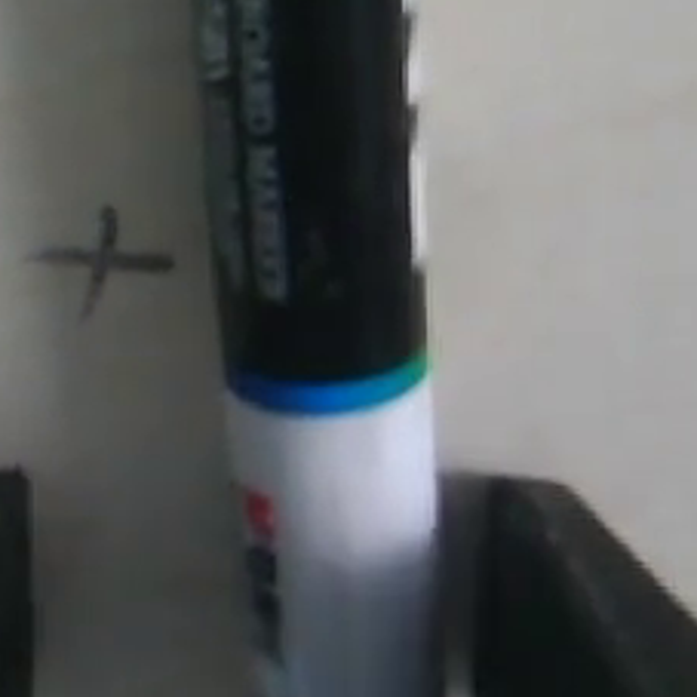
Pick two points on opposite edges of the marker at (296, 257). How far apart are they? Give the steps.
Actual size ≈ 1.4 cm
Opposite edges: (216, 265), (421, 247)
Size in pixels = √((421 − 216)² + (265 − 247)²) = 206 px
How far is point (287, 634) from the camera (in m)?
0.106
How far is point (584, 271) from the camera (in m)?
0.114
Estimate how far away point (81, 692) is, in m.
0.128
